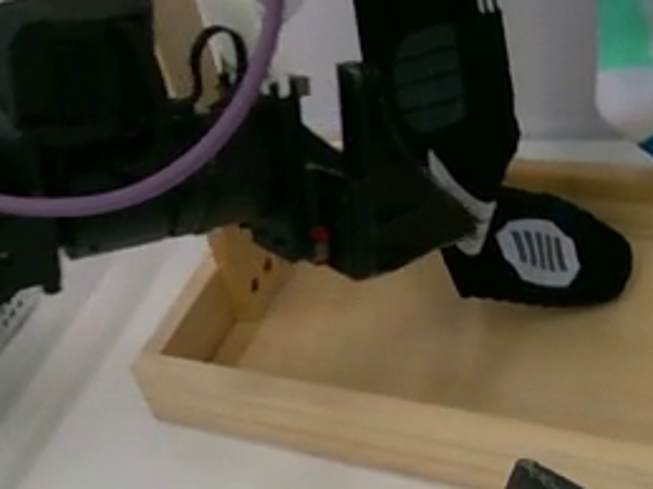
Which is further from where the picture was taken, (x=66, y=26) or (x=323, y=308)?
(x=323, y=308)

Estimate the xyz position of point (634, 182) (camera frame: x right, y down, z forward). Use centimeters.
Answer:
(19.3, -3.7, 65.5)

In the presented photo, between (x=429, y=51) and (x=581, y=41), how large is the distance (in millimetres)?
248

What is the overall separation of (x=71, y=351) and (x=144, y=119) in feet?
1.064

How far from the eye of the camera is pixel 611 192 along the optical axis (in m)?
0.666

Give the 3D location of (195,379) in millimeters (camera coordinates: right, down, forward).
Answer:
(-80, 82, 590)

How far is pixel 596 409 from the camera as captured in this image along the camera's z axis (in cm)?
57.0

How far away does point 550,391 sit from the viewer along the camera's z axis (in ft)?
1.922

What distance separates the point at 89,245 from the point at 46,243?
0.090 feet

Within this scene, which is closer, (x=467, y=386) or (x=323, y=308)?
(x=467, y=386)

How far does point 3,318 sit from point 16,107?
0.345 m

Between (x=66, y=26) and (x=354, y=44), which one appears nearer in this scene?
(x=66, y=26)

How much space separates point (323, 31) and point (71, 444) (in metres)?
0.390

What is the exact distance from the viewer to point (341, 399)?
552 mm

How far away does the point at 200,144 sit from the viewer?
42.9cm

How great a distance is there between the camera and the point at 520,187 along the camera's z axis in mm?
690

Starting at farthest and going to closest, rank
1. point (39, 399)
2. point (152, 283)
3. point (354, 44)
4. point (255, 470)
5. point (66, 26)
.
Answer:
point (354, 44) > point (152, 283) > point (39, 399) > point (255, 470) > point (66, 26)

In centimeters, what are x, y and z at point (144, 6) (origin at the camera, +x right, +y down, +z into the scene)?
(-7.7, -9.9, 42.0)

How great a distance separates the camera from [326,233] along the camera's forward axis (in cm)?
48.9

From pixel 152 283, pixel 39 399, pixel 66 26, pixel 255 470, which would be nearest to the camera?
pixel 66 26

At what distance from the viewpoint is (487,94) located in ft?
1.814

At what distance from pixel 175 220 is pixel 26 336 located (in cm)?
32.3

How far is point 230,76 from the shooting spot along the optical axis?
486 millimetres
